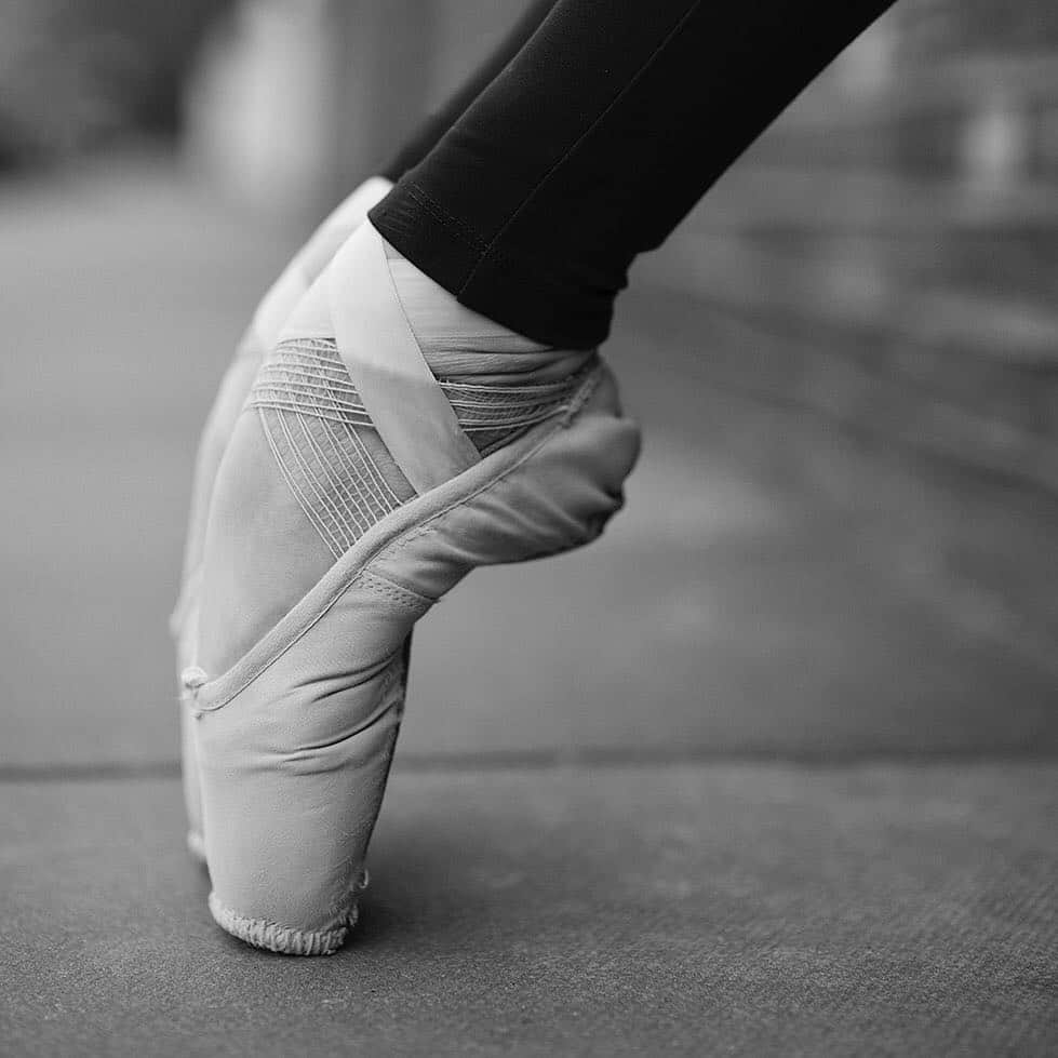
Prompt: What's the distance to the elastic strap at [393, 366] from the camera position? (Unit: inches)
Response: Roughly 31.1 inches.

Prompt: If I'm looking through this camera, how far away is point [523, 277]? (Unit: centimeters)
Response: Roughly 77.9 centimeters.

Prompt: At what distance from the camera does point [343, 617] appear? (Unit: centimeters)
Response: Roughly 79.1 centimeters.

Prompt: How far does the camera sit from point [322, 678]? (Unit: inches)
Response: Roughly 31.1 inches.

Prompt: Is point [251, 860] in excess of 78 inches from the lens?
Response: No.

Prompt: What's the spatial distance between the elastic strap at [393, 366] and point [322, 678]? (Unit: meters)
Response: Roughly 0.109 meters.

